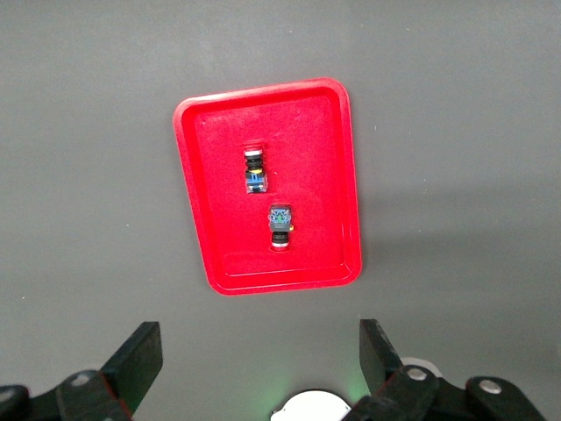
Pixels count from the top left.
How much does the wrist need to advance for the fingertips to be even with the red tray at [219, 219]? Roughly 16.6 inches.
In the gripper frame, how far must I translate up or down so I'm aligned with the red tray at [219, 219]? Up by 0.6 inches.
Sideways distance, fingertips to the red tray at [219, 219]? Left by 3.9 inches.
